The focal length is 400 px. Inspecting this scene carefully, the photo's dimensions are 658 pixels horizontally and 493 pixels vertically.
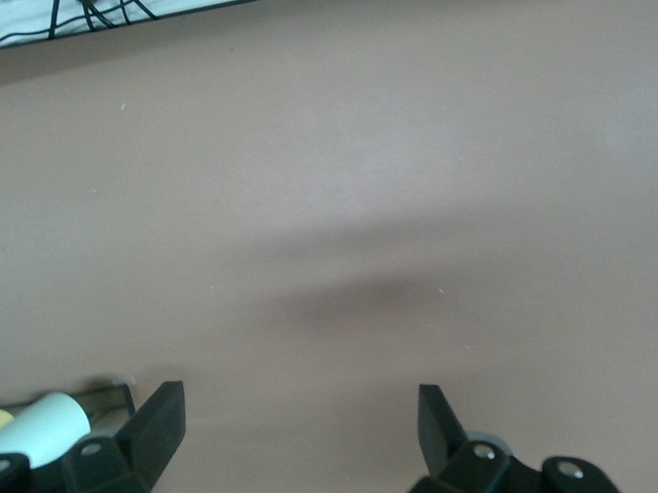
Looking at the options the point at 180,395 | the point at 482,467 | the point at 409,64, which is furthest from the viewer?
the point at 409,64

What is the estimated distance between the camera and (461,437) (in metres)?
0.115

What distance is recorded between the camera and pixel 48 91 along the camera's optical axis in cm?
48.4

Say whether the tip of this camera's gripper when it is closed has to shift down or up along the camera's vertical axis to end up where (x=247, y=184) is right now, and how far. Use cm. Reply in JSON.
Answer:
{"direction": "up", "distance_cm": 13.8}

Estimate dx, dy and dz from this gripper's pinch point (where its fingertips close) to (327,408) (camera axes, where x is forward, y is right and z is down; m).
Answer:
(0.356, 0.005, 0.150)

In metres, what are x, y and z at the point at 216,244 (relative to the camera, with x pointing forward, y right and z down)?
(0.499, -0.144, -0.004)

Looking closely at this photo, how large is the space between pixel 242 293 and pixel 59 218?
0.831 feet

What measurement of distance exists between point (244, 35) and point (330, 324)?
0.364m

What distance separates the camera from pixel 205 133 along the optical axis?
48.2 centimetres

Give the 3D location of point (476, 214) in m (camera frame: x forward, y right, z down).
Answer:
(0.480, 0.175, -0.041)

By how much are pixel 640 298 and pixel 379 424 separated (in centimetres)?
36.0

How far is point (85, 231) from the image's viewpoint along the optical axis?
0.504 m

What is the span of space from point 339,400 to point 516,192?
1.120 ft

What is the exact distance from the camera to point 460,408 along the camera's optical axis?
1.679 feet

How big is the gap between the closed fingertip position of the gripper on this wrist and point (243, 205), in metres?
0.359

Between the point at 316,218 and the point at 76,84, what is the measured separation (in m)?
0.335

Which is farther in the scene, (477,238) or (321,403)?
(321,403)

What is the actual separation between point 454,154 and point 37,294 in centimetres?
56.2

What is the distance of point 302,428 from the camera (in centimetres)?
52.5

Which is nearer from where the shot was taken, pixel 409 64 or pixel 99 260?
pixel 409 64

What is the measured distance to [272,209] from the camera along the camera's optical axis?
1.608 feet

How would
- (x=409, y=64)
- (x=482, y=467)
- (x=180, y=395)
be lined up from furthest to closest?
(x=409, y=64) > (x=180, y=395) > (x=482, y=467)

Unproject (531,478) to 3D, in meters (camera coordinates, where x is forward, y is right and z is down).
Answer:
(0.101, 0.051, 0.059)

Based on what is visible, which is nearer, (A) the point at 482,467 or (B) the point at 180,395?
(A) the point at 482,467

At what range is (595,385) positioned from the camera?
50.0 centimetres

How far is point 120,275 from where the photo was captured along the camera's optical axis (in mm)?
509

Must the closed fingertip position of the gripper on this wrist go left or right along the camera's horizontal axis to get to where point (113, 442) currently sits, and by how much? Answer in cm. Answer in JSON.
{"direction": "left", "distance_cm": 5.1}
